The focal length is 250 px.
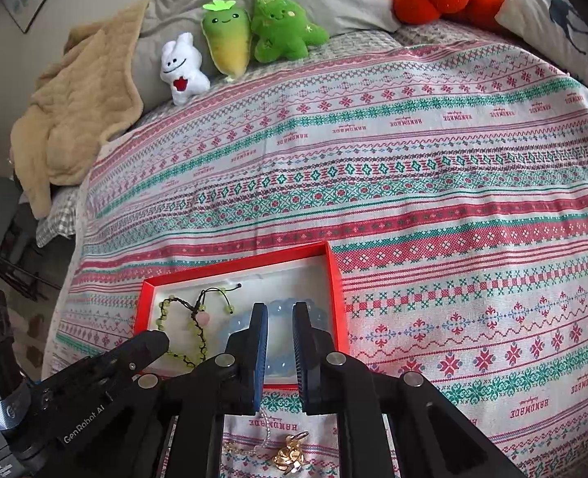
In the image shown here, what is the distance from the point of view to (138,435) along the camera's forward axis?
4.0 cm

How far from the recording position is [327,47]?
447 millimetres

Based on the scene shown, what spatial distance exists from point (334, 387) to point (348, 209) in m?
0.18

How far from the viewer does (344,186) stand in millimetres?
238

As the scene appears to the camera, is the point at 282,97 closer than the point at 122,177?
Yes

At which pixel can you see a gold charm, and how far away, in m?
(290, 456), 0.141 m

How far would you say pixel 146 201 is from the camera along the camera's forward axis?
0.37 m

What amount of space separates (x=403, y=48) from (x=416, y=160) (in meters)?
0.23

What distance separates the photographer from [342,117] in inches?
11.48

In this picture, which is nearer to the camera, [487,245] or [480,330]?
[480,330]

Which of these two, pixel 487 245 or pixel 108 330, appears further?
pixel 108 330

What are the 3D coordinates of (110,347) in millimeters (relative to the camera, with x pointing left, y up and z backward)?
(233, -138, -236)

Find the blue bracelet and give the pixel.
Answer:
[276, 309]

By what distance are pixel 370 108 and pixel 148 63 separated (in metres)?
0.65

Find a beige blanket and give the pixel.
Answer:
(79, 105)

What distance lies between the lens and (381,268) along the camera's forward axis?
0.20 metres

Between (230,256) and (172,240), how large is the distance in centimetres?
8.7

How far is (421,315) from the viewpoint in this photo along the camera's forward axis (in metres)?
0.17

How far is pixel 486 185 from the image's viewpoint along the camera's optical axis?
18.9 centimetres

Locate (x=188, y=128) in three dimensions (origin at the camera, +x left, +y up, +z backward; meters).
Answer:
(0.183, 0.197, -0.388)
